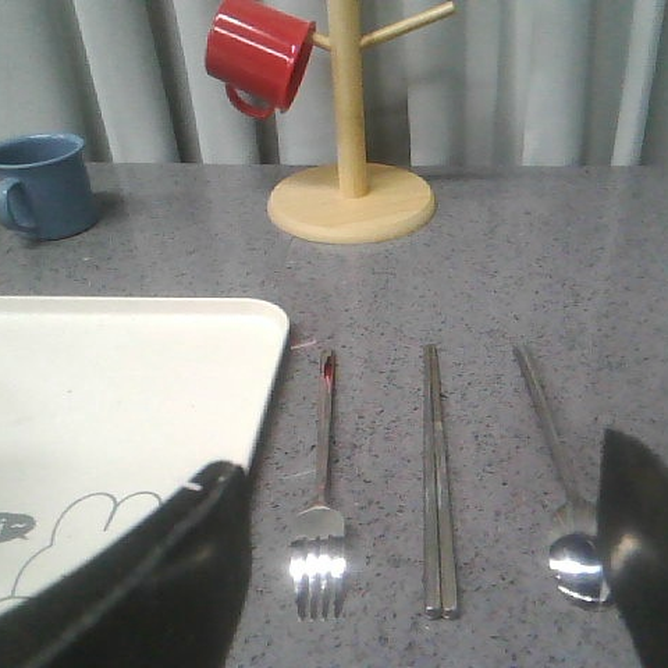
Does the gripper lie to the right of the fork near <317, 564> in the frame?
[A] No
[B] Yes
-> B
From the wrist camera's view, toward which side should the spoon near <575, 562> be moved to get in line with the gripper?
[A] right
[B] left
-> B
